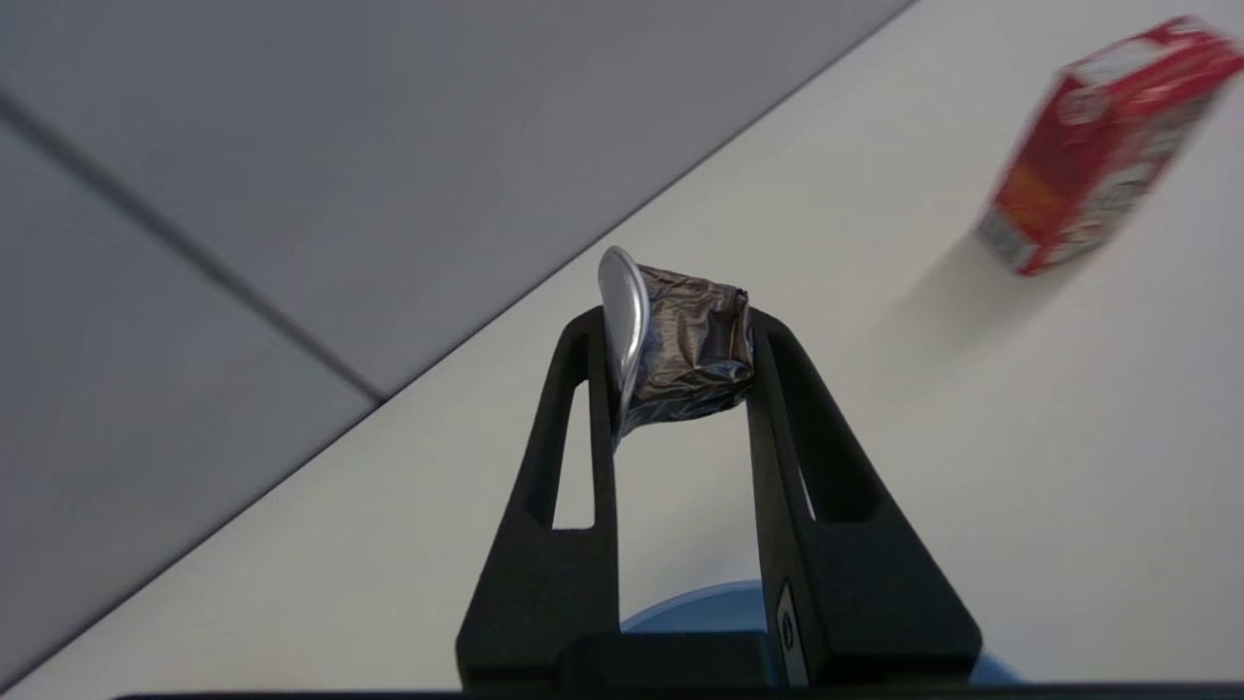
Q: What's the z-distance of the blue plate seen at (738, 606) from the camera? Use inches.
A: approximately 8.2 inches
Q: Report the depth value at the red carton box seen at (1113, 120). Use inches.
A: approximately 8.1 inches
